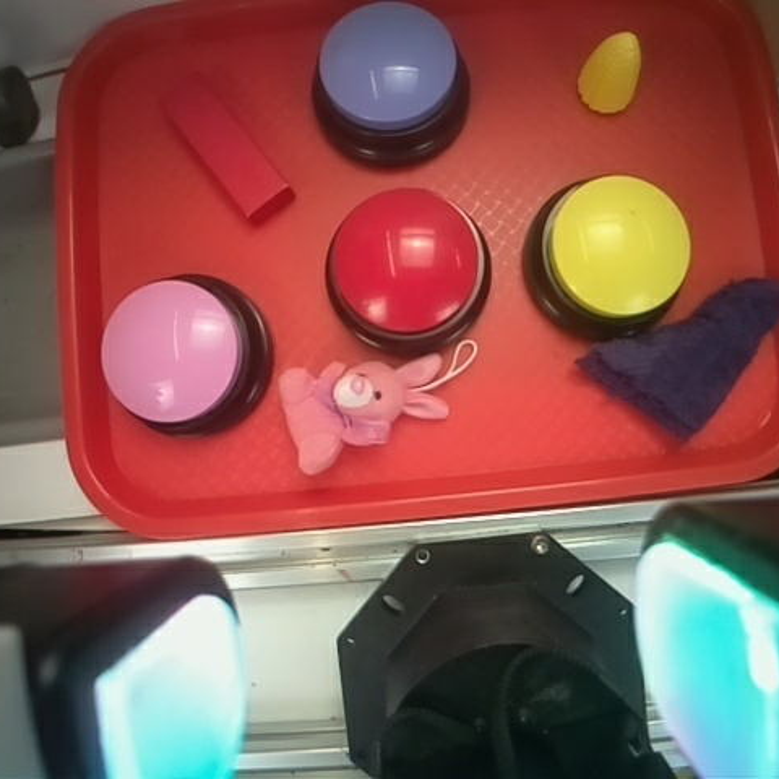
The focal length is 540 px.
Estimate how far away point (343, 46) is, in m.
0.263
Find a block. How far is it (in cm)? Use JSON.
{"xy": [226, 145], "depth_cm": 28.4}
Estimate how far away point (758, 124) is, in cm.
29.6
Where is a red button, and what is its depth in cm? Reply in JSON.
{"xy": [406, 257], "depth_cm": 25.9}
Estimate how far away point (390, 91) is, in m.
0.263
